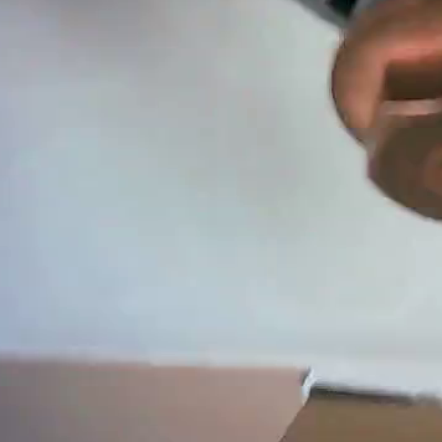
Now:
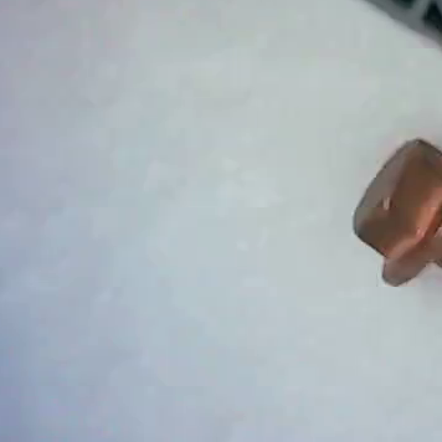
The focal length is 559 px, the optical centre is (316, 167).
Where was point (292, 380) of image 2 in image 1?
out of view
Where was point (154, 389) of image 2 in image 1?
out of view
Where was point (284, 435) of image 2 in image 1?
out of view
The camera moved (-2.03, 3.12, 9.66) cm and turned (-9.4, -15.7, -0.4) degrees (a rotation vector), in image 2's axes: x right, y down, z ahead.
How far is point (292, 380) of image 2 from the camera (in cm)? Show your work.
In image 1: out of view, so can't triangulate
Depth by eye ≈ 15.2 cm
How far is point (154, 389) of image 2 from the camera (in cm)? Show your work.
In image 1: out of view, so can't triangulate
Depth by eye ≈ 15.2 cm
